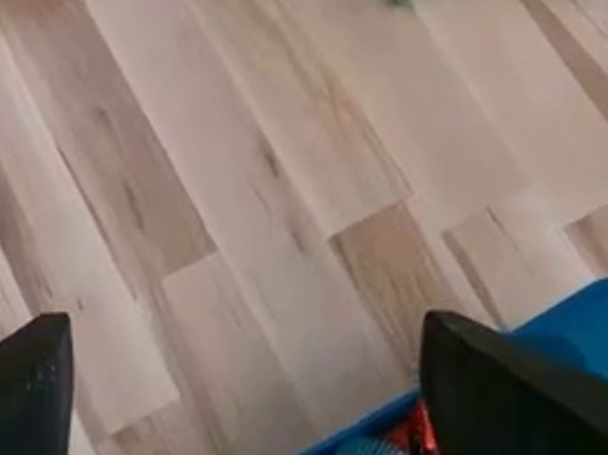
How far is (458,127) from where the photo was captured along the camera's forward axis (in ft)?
1.170

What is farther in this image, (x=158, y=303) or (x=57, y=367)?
(x=158, y=303)

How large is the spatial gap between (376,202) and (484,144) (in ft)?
0.181

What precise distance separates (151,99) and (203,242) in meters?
0.074

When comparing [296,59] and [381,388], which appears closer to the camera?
[381,388]

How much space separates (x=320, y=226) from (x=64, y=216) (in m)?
0.117

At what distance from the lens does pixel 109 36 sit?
36.1 centimetres

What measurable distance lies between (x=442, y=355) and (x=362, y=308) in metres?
0.235

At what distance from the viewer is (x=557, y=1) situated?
372 millimetres

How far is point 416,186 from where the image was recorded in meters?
0.350

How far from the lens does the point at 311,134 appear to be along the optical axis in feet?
1.161

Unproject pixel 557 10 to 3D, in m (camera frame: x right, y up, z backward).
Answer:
(0.115, 0.101, -0.371)

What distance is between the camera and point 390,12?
368 mm

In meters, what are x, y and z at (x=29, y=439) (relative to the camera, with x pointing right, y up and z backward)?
(-0.030, -0.023, -0.080)

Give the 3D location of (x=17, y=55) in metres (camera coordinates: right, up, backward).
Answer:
(-0.141, 0.085, -0.357)

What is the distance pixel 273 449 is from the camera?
32.3 centimetres

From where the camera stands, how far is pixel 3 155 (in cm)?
34.6

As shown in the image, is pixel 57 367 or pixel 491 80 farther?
pixel 491 80

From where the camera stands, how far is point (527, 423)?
3.30 inches

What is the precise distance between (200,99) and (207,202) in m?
0.051

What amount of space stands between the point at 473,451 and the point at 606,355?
0.250m

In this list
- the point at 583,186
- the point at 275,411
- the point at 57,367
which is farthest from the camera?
the point at 583,186

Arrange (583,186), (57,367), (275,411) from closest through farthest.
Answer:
(57,367)
(275,411)
(583,186)
